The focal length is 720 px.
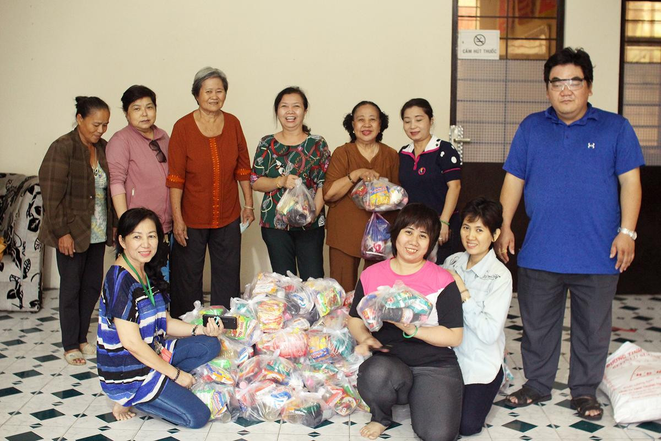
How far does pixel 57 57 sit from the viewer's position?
5.11 metres

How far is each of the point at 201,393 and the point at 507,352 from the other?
1.70 m

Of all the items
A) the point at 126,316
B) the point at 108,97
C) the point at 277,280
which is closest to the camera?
the point at 126,316

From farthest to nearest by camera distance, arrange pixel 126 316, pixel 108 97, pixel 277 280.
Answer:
pixel 108 97 → pixel 277 280 → pixel 126 316

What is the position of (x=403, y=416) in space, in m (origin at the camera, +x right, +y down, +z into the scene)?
(0.31, 0.83, 3.03)

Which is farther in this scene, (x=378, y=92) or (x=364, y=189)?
(x=378, y=92)

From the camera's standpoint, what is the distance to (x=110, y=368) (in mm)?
2877

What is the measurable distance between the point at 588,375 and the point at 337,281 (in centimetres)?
132

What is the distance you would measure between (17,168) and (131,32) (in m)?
1.29

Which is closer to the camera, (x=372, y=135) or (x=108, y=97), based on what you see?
(x=372, y=135)

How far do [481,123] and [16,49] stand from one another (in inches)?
133

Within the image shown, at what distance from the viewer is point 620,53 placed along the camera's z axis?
5156 mm

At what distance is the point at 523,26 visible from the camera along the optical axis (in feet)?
16.9

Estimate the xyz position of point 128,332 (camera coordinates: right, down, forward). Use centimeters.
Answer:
(-80, 44, 282)

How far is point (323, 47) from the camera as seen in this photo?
513 cm

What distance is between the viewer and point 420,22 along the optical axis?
512 centimetres

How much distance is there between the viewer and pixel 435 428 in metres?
2.71

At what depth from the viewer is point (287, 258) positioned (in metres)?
3.87

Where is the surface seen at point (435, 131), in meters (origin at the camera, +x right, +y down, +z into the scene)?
(0.76, -0.64, 5.17)

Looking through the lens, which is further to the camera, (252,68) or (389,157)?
(252,68)

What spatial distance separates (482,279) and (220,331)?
1.13m

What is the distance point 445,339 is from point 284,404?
2.47 ft

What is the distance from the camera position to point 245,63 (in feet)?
16.8
